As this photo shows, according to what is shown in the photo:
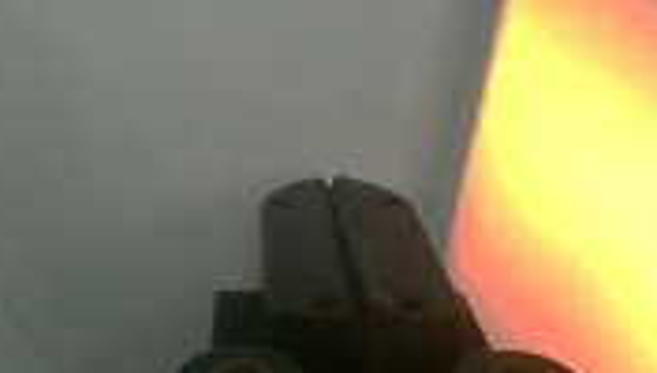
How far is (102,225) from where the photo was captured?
115 mm

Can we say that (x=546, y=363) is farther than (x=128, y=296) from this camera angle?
No

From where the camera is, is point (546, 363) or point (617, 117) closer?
point (546, 363)

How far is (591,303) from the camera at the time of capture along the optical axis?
10.2 centimetres

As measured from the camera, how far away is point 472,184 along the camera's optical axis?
105mm

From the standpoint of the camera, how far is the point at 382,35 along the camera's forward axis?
11.8 centimetres

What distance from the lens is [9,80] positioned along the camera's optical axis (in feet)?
0.39

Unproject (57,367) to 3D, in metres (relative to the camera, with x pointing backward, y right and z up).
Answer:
(-0.113, -0.039, -0.026)

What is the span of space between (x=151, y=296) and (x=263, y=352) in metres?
0.04

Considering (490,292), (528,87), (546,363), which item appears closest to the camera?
(546,363)

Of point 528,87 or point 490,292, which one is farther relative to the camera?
point 528,87

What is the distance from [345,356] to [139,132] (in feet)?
0.18

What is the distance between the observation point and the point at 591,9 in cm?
12.4

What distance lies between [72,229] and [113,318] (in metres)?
0.01

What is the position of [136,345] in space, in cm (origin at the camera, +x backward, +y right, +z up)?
(-11.3, -2.7, -2.3)

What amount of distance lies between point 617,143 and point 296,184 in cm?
4.8

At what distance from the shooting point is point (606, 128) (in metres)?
0.12

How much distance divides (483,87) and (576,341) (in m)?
0.04

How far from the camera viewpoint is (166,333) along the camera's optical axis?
0.11 m

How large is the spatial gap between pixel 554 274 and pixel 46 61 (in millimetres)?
78

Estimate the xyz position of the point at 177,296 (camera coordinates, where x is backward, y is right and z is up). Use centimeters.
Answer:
(-11.4, -2.2, -1.6)

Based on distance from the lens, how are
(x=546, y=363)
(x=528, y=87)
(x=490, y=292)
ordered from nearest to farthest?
(x=546, y=363), (x=490, y=292), (x=528, y=87)

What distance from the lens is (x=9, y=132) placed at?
0.386 ft
